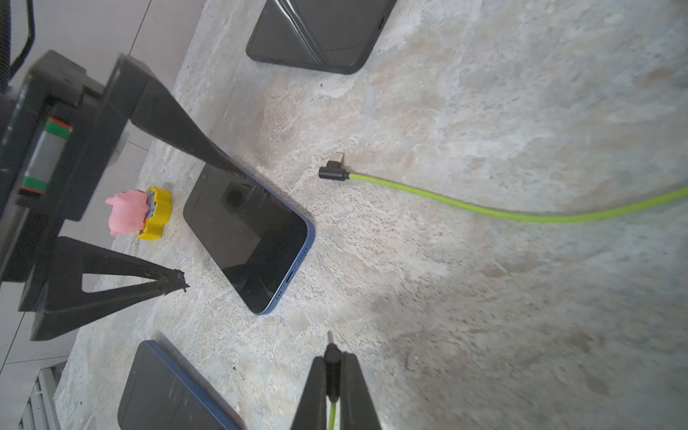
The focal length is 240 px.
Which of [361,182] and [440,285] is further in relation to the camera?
[361,182]

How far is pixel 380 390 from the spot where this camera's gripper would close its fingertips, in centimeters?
4.0

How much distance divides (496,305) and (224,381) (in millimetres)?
181

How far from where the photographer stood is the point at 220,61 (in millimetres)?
293

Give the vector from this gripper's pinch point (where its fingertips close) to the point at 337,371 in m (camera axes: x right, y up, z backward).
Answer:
(-0.004, 0.005, 0.011)

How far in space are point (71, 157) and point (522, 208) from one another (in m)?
0.203

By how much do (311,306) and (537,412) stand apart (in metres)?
0.111

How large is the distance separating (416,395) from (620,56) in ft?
0.538

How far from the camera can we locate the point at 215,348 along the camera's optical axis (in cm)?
18.7

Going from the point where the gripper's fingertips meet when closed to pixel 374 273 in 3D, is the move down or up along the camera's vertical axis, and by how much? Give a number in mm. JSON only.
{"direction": "up", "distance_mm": 27}

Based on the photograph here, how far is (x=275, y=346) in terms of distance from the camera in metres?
0.158

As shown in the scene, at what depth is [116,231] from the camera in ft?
0.818

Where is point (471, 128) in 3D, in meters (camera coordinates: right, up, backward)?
(0.073, 0.049, -0.126)

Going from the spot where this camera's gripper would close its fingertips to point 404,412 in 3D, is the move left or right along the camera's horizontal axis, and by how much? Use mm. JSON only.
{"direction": "right", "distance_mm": 28}

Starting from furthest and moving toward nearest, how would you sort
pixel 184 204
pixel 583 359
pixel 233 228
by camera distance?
pixel 184 204, pixel 233 228, pixel 583 359

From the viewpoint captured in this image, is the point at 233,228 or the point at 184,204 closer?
the point at 233,228

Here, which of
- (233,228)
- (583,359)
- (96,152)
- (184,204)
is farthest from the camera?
(184,204)

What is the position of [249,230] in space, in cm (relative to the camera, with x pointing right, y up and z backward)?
(-6.4, -0.2, -18.4)

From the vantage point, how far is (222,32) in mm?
310

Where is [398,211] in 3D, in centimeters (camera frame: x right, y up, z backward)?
(3.7, 0.9, -13.6)

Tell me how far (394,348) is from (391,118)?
4.94 inches

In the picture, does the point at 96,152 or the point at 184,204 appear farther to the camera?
the point at 184,204

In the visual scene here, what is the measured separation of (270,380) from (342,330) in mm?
61

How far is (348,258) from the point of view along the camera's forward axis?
0.478ft

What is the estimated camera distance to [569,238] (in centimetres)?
9.7

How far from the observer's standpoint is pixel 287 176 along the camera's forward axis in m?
0.189

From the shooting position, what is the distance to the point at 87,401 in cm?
27.3
